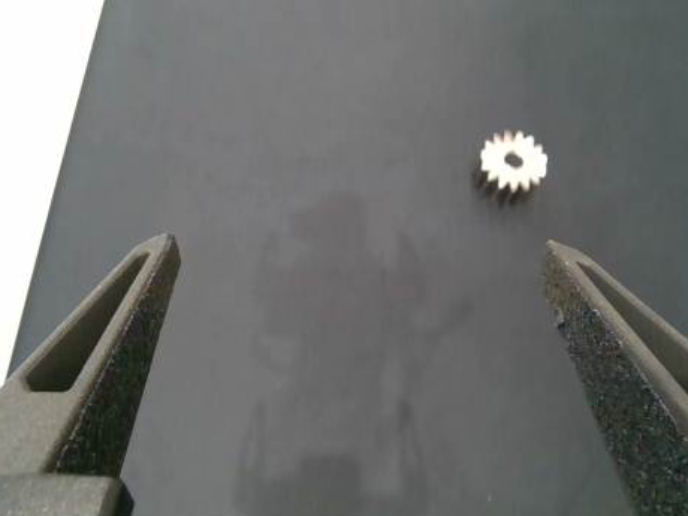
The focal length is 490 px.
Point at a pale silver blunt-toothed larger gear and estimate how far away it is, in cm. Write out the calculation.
Position in the image: (513, 156)
Endpoints: (482, 161), (546, 161)
Apparent size = 546 - 482 = 64 px
Real size: about 4.9 cm
Distance = focal length * real size / apparent size = 490 * 4.9 / 64 = 37.5 cm
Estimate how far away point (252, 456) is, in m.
0.335
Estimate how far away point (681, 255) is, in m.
0.377
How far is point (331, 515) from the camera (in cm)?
32.1
